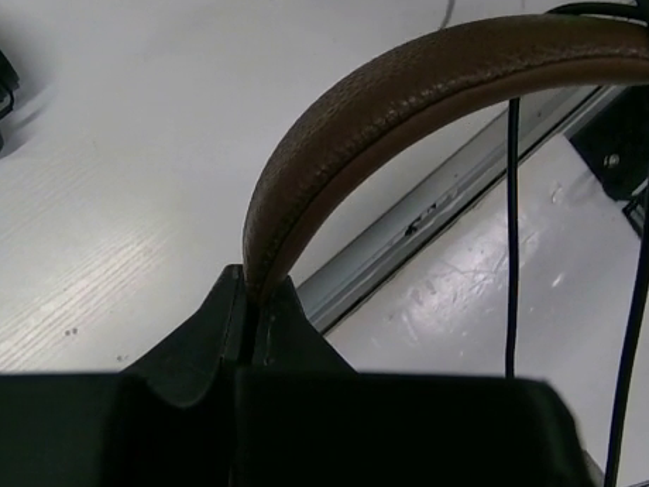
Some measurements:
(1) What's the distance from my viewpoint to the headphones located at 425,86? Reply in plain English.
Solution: It's about 9.9 cm away.
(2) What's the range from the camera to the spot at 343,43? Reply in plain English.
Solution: 45.8 cm.
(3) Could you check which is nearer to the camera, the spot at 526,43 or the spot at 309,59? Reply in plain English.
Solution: The closer one is the spot at 526,43.
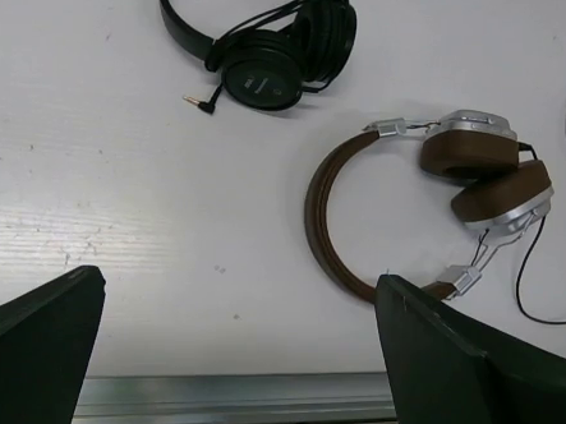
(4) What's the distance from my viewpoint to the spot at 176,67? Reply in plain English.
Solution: It's about 42.1 cm away.
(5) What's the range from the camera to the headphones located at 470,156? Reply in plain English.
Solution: 41.7 cm.
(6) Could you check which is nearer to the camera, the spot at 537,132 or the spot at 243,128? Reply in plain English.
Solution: The closer one is the spot at 243,128.
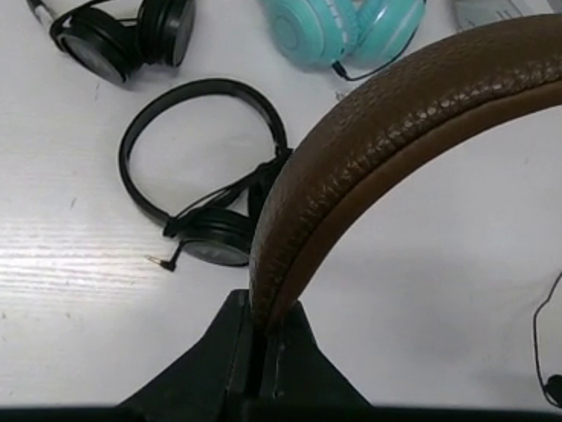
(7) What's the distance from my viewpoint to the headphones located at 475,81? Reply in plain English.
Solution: It's about 10.0 cm away.
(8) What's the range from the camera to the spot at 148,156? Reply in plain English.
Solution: 54.4 cm.
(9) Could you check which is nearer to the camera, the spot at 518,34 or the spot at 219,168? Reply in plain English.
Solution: The closer one is the spot at 518,34.
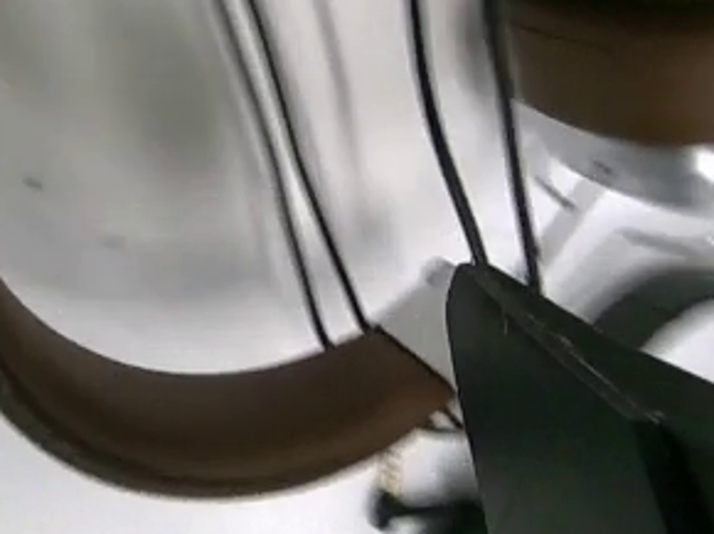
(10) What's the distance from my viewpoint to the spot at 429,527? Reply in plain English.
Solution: It's about 33.4 cm away.
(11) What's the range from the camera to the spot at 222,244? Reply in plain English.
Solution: 24.3 cm.
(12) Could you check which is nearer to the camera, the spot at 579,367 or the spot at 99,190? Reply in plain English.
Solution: The closer one is the spot at 579,367.
